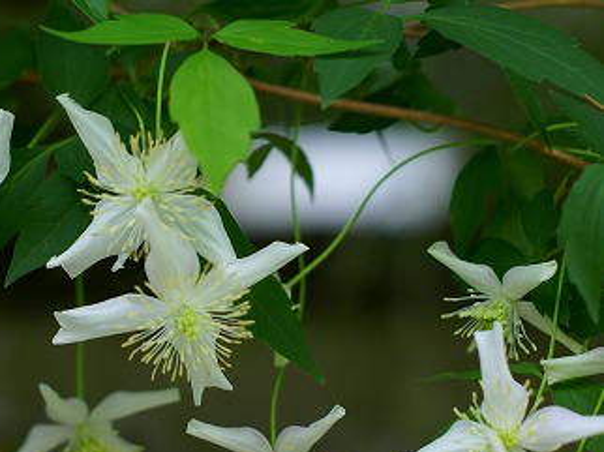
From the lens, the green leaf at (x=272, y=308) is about 16.8 in away.
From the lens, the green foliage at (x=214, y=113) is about 15.1 in away.
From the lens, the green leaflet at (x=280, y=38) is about 15.7 in away.
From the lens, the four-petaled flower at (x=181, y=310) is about 16.7 in away.
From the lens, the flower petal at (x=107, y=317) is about 16.4 in away.
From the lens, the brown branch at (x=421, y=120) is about 18.9 in away.
